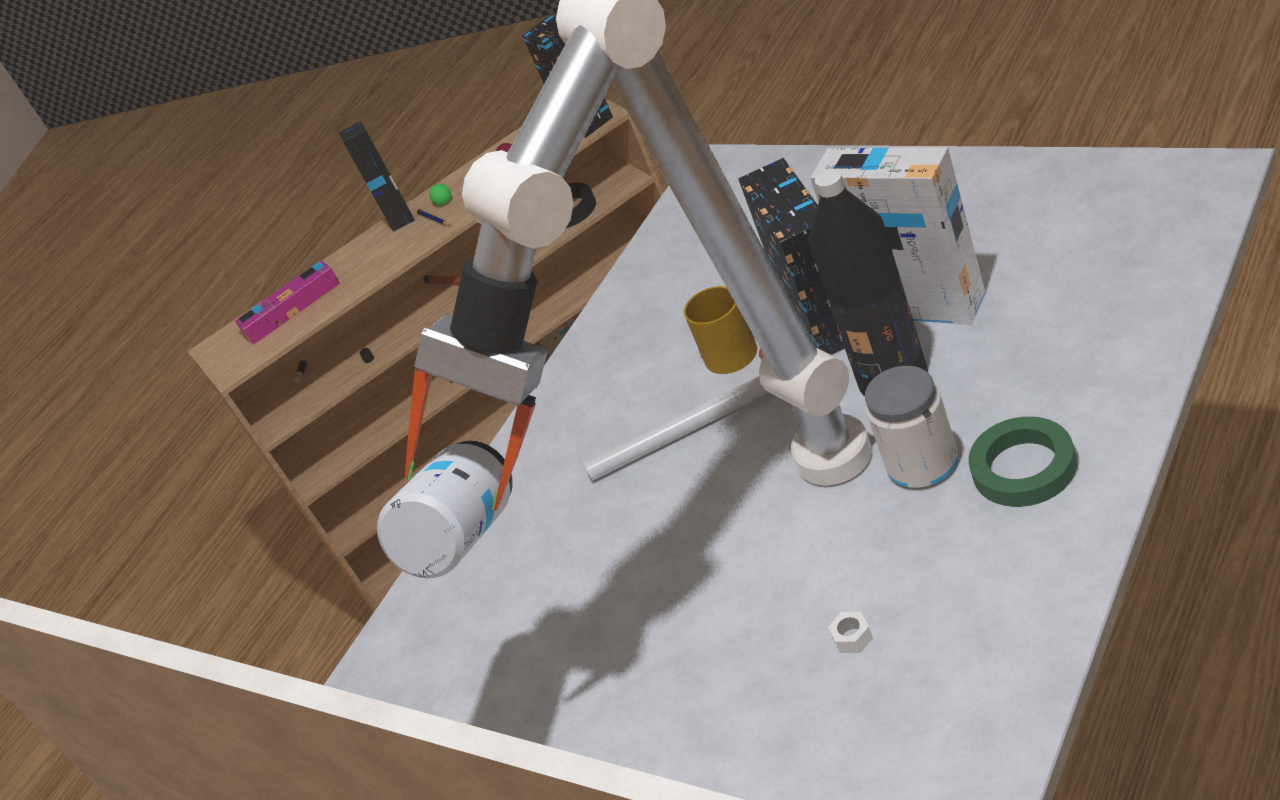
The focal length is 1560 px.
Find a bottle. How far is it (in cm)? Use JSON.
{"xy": [862, 283], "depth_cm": 177.9}
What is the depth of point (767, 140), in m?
4.05
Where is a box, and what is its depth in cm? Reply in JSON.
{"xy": [789, 245], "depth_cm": 188.2}
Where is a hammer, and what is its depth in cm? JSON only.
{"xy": [676, 427], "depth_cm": 196.7}
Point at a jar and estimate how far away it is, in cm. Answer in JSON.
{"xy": [911, 426], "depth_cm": 171.2}
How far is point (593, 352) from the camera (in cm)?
217.2
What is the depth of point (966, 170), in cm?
218.1
